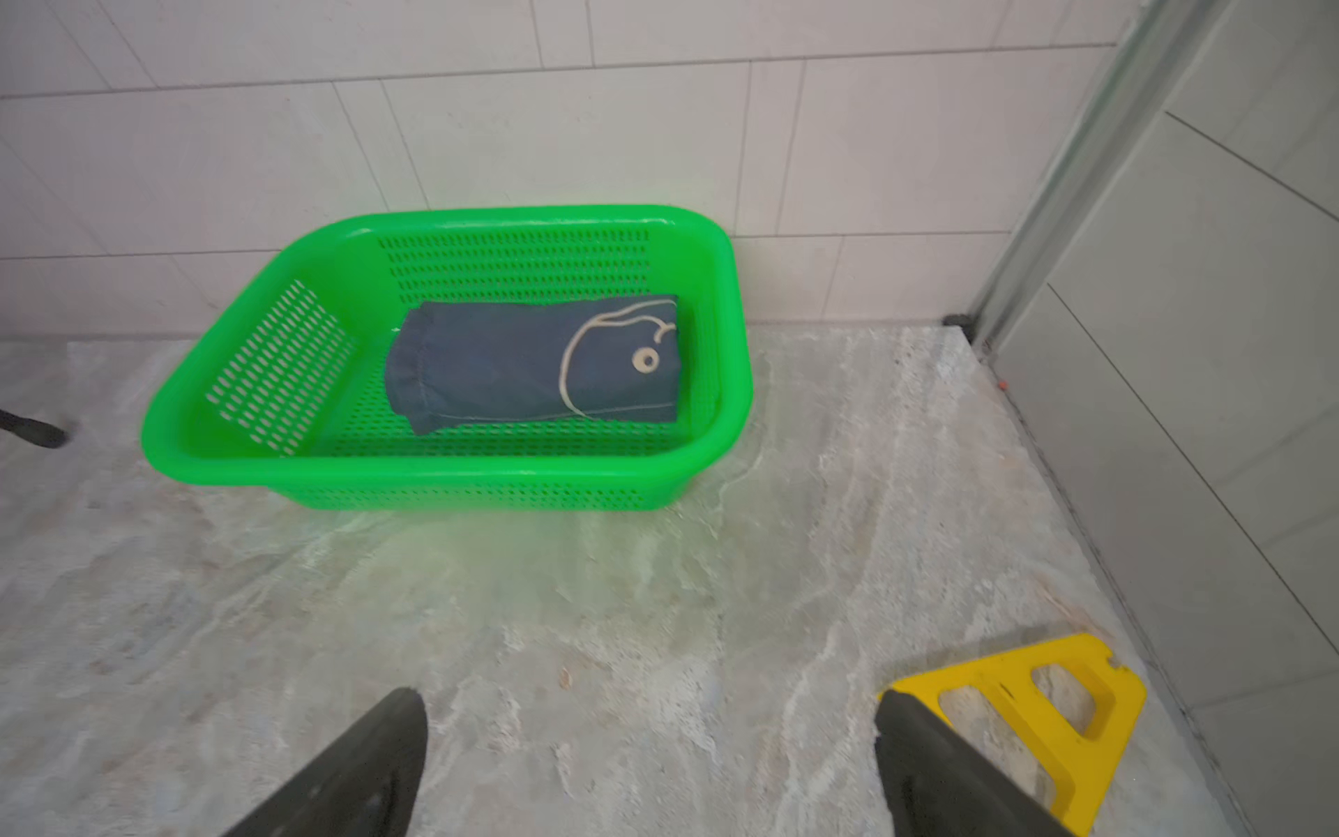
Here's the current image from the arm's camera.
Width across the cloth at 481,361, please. Approx. 9.3 cm.
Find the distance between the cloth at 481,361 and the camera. Approx. 37.4 cm.
